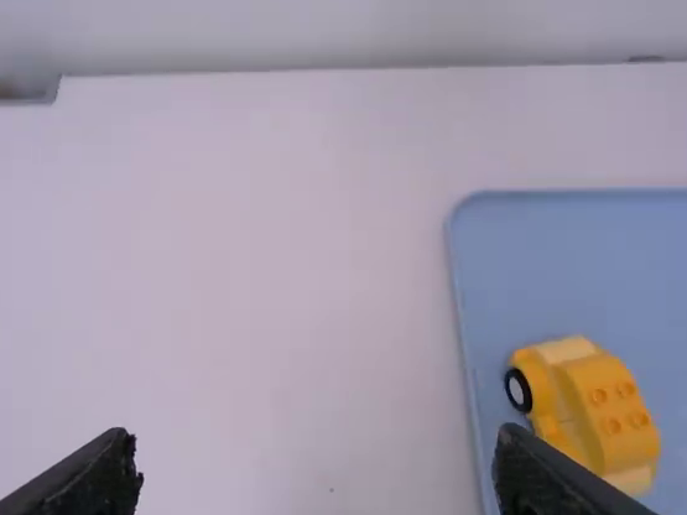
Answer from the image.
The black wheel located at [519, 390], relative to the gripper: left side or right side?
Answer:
It's right for the black wheel located at [519, 390].
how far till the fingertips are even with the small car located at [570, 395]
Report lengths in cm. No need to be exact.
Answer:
Estimated 15 centimeters.
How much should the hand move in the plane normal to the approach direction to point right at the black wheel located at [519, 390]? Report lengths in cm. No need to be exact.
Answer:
Move the gripper 13 centimeters to the right and 13 centimeters down.
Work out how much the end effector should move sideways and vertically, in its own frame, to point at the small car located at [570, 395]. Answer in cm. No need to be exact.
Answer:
The alignment correction needed for the small car located at [570, 395] in the gripper frame is 15 centimeters to the right and 11 centimeters down.
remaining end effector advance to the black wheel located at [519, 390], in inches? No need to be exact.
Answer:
Around 7 inches to go.
